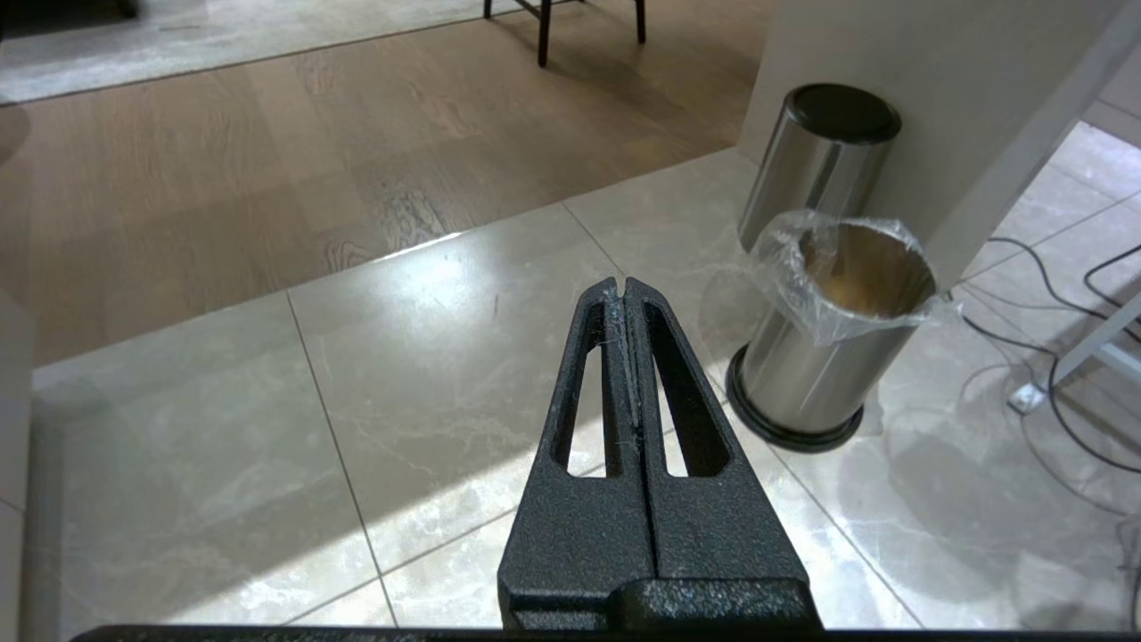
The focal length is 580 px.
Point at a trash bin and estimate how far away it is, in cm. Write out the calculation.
Pixel: (838, 126)
Edge pixels: (765, 156), (868, 194)
Size in the image = sqrt((868 - 765)^2 + (194 - 156)^2) = 110 px
Real size ≈ 19.0 cm
Distance from the camera = focal length * real size / size in the image = 580 * 19.0 / 110 = 100.2 cm
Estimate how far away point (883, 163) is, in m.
0.998
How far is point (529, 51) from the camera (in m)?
1.790
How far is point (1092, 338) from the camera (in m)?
0.830
